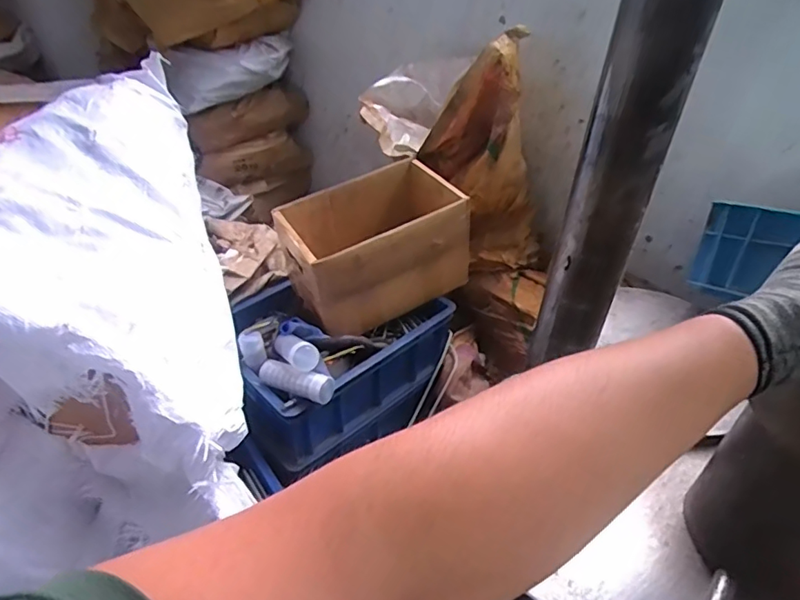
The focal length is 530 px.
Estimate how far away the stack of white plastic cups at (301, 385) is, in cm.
83.6
